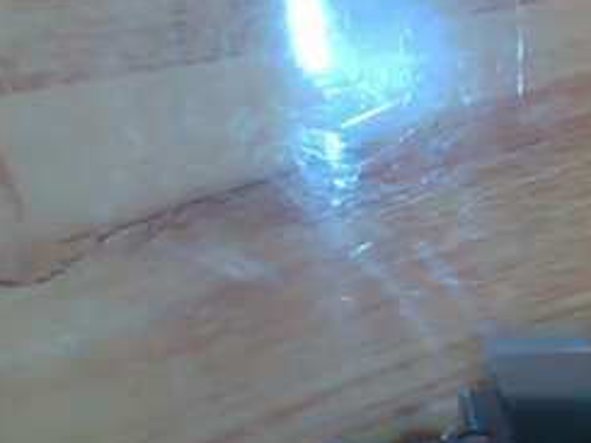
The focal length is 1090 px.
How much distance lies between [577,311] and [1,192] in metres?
0.17

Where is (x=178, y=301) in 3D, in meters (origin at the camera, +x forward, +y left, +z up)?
(0.324, 0.034, -0.023)

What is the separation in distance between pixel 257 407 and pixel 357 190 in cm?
6.9

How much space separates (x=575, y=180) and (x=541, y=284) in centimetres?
3.2

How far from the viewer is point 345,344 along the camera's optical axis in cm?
31.8

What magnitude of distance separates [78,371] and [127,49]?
0.10m

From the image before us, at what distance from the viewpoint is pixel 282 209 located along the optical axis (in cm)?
32.0

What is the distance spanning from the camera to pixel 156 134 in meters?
0.32

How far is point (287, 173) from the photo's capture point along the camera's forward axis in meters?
0.32

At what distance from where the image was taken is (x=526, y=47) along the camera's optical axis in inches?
12.21

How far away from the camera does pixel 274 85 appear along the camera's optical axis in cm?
31.9

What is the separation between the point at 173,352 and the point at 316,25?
10.4cm

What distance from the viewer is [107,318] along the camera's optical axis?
32.7 cm

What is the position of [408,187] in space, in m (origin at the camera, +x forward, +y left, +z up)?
(0.315, -0.033, 0.010)

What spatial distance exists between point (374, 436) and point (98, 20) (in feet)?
0.48

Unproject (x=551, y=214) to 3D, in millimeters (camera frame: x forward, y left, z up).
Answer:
(311, -74, 2)

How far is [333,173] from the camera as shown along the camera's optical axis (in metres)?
0.32

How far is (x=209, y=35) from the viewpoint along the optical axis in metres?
0.32
